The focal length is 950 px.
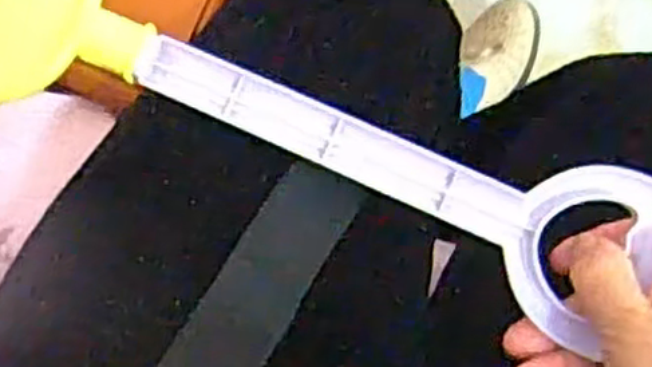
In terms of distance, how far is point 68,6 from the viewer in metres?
0.382

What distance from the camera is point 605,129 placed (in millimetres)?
516

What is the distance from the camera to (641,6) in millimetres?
1099

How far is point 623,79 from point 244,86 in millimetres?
228

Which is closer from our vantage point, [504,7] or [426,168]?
[426,168]

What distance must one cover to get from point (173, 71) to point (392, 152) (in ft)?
0.313

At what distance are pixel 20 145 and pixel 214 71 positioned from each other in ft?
0.382

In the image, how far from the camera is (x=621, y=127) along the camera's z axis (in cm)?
51.2

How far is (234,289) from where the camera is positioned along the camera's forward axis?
1.135ft

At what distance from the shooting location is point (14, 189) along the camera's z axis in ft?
1.425

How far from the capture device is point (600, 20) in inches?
42.43

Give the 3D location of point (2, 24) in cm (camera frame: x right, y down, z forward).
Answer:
(-13.1, -6.4, 37.8)

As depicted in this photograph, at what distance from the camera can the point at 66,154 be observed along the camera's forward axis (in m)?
0.451

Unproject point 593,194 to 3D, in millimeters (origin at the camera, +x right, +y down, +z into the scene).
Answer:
(108, 5, 388)

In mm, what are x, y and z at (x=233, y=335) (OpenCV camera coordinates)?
(-33, 54, 334)

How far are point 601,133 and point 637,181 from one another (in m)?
0.132

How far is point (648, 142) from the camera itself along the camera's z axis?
50.6 centimetres

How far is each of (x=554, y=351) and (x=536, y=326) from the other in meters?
0.012

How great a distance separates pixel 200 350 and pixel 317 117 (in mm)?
110

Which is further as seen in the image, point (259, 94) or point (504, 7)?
point (504, 7)
